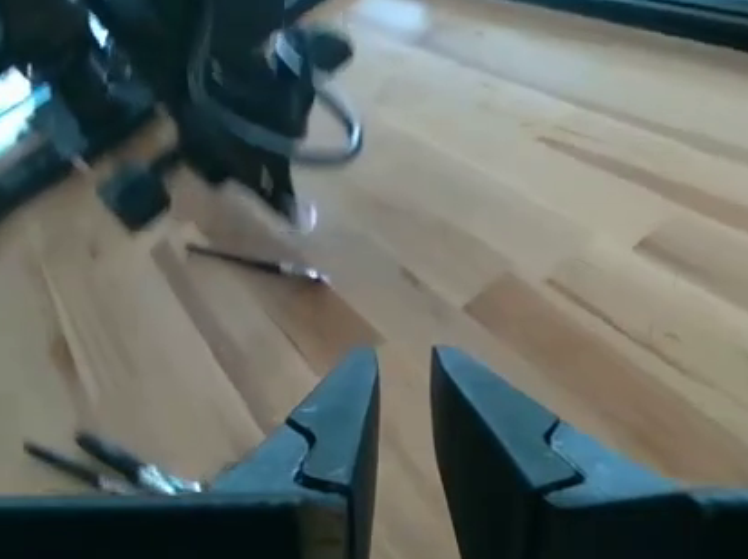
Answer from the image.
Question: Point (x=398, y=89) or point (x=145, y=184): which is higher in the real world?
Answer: Point (x=145, y=184)

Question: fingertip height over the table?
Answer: 18.5 centimetres

